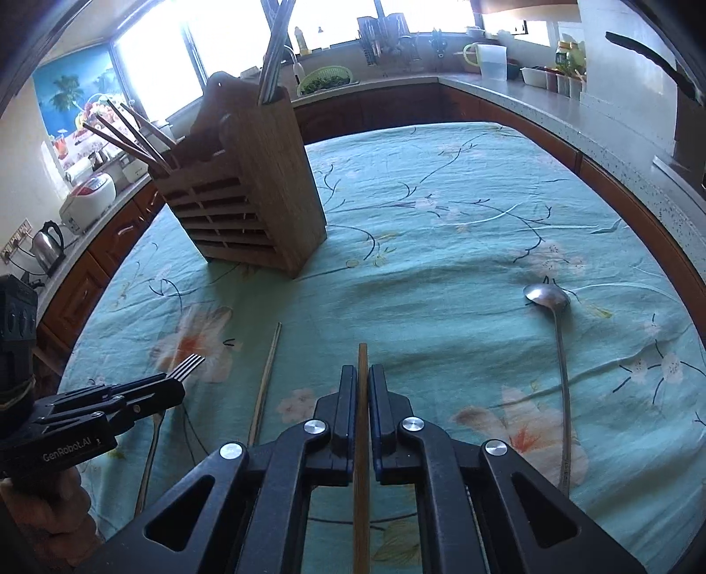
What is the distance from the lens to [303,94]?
1105 mm

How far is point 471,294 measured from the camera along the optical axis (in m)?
0.172

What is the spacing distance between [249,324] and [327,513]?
0.147 m

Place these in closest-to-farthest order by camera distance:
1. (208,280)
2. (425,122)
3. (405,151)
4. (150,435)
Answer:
(150,435), (208,280), (405,151), (425,122)

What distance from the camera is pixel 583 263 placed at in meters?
0.163

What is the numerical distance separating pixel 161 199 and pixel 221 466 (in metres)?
1.528

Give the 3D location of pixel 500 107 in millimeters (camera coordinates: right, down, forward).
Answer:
(334, -461, 453)

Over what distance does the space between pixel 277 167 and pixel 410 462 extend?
0.628 feet

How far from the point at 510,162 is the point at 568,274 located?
0.211 metres

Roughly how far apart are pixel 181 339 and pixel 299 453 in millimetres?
201

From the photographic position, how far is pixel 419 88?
2.893 ft

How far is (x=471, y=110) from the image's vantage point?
0.646m

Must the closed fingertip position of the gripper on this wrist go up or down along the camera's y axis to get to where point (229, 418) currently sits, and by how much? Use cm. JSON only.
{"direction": "down", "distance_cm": 3.9}

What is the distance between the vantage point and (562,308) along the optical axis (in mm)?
144

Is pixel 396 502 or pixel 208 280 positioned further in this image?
pixel 208 280

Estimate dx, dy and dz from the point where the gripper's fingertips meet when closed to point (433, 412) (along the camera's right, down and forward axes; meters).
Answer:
(0.038, 0.021, 0.001)

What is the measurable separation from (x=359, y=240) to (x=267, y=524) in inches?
8.63

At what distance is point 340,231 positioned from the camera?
250 millimetres

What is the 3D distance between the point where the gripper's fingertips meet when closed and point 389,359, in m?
0.033

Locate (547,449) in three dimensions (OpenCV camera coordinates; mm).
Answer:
(97, 75, 99)

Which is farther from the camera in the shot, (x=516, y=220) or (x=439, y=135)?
(x=439, y=135)

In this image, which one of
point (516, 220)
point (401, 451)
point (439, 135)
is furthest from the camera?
point (439, 135)

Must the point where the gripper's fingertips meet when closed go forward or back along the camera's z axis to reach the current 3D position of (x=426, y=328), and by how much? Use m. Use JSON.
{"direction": "forward", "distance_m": 0.034}

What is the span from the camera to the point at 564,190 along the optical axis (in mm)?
229

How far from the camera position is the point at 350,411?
88 mm

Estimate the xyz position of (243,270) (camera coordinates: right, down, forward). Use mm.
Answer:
(-112, -31, 246)

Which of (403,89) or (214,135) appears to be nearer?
(214,135)
